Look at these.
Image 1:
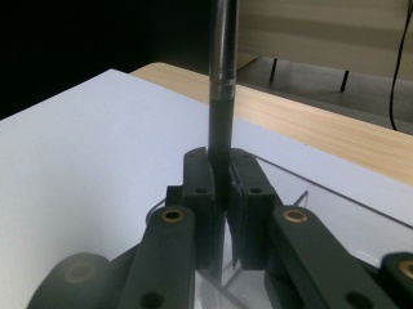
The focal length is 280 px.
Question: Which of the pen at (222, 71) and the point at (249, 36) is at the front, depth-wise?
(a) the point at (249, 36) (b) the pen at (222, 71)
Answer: b

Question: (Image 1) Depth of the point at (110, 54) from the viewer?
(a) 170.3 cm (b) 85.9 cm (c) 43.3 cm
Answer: b

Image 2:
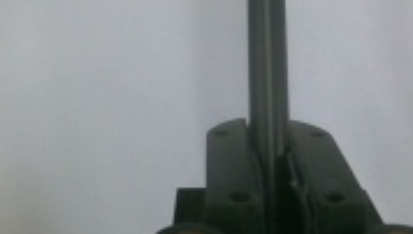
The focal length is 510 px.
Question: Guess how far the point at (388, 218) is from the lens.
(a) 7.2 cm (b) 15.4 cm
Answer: b

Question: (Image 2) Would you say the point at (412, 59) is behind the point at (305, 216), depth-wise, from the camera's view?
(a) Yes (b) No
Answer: a

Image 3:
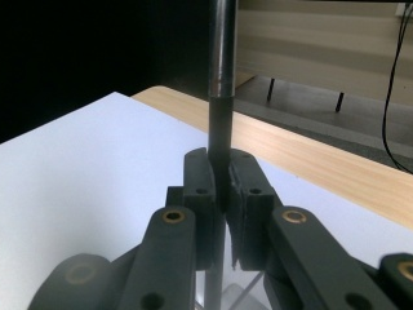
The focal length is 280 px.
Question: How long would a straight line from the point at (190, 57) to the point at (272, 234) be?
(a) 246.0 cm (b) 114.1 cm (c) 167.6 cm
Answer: b

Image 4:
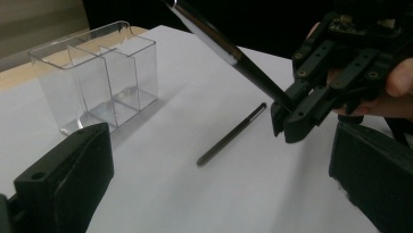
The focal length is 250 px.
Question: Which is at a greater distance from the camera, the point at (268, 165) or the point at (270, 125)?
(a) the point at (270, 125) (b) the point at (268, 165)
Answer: a

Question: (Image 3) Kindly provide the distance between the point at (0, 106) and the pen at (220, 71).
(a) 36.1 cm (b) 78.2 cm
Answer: b

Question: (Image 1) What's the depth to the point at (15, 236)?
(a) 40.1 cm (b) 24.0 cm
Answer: b

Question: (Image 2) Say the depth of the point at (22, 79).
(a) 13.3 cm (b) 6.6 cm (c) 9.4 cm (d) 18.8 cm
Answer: d

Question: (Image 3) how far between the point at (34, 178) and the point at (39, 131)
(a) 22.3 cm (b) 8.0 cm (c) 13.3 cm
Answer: c

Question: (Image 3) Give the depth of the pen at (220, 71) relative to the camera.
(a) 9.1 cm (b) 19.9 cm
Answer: a

